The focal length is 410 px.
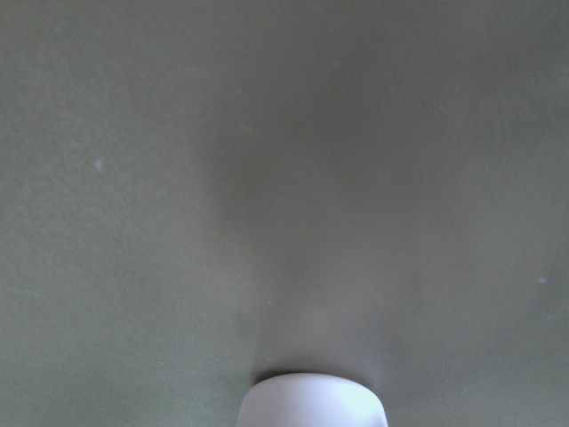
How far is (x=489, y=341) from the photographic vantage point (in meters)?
0.135

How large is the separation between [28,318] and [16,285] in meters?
0.021

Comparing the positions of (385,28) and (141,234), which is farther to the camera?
(141,234)

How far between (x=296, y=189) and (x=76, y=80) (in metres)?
0.049

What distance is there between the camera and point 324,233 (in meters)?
0.103

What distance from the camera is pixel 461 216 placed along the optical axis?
0.316ft

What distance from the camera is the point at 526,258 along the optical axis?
0.345ft

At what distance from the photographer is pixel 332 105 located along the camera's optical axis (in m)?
0.078

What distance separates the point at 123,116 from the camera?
0.083 meters

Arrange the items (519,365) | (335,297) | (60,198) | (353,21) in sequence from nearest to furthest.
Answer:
(353,21)
(60,198)
(335,297)
(519,365)

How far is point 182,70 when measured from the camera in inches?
2.96

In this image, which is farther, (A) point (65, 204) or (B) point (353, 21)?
(A) point (65, 204)

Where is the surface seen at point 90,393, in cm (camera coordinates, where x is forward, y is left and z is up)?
(19.1, 9.0, -8.2)

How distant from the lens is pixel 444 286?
0.380 feet

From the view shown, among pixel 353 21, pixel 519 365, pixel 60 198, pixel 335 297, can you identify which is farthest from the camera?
pixel 519 365

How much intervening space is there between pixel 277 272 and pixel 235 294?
0.018m

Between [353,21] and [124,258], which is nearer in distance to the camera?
[353,21]

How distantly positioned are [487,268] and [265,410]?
0.094m

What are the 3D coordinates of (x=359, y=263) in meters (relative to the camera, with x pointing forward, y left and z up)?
(0.111, -0.020, -0.013)

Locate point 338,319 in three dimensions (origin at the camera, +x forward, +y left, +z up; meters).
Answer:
(0.131, -0.017, -0.033)

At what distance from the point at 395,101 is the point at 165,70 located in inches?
1.68

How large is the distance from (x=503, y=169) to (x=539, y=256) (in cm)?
3.3

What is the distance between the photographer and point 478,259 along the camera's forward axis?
4.19 inches
